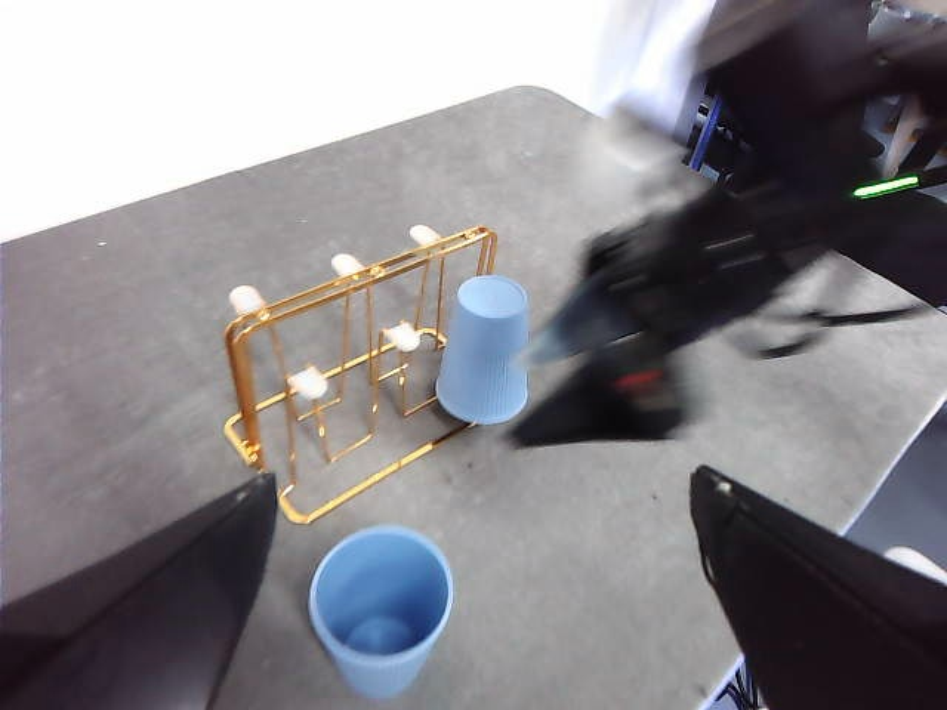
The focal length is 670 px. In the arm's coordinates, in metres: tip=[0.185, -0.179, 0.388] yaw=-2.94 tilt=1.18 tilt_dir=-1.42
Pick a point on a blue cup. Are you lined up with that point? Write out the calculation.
Blue cup: at (481, 380)
Where the gripper would land if lowered straight down: below the picture
Gap right in the picture ~ 0.030 m
Gap up in the picture ~ 0.308 m
Picture right, in the arm's axes = (cos(yaw), sin(yaw)) = (cos(-2.94), sin(-2.94)) = (-0.980, -0.200)
Picture up, in the arm's axes = (-sin(yaw), cos(yaw)) = (0.200, -0.980)
Move = gap right * picture right + gap up * picture up = 0.030 * (-0.980, -0.200) + 0.308 * (0.200, -0.980) = (0.032, -0.308) m
Target = tip + move = (0.185, -0.179) + (0.032, -0.308) = (0.217, -0.487) m
Length of the move = sqrt(0.032**2 + (-0.308)**2) = 0.310 m
Lined up (within 0.02 m)? 0.310 >= 0.02, so no
